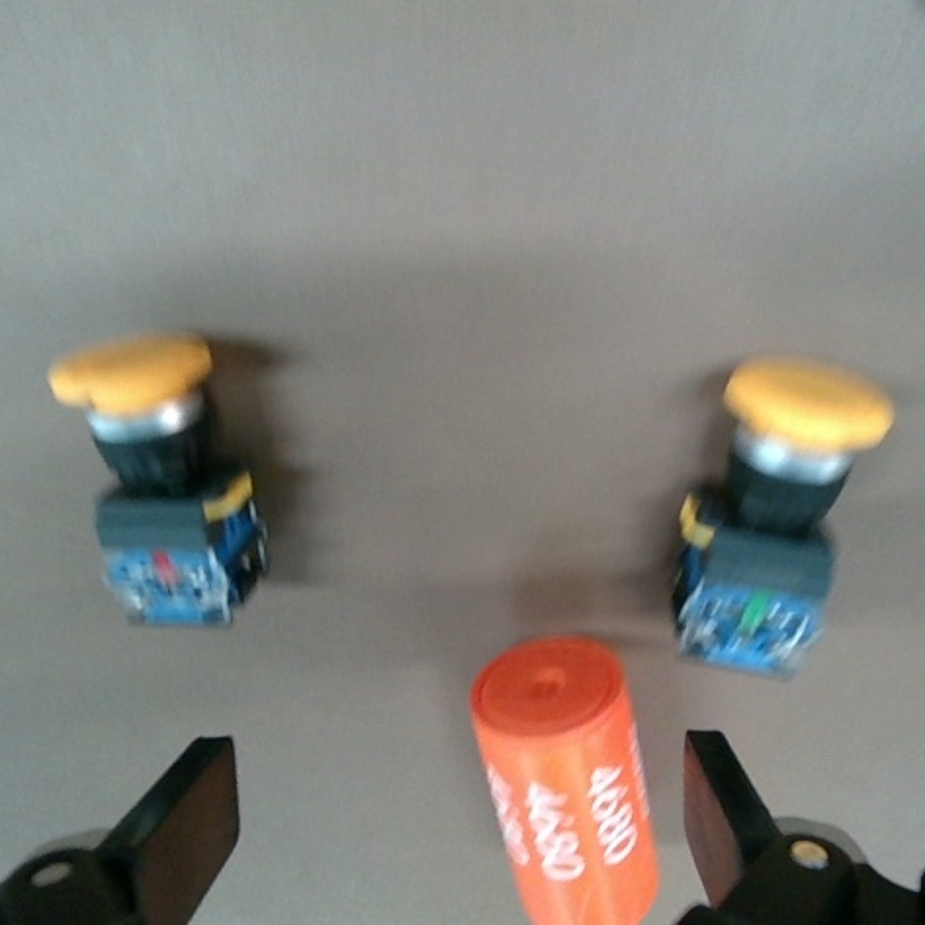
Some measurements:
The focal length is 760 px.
If a scanner swept across the photo starting from its left edge, which would it reach first, the orange cylinder at (552, 708) or the yellow button at (822, 407)?
the orange cylinder
From the camera's viewpoint, on which side of the orange cylinder at (552, 708) is the yellow button at (822, 407) located: right or left?
right
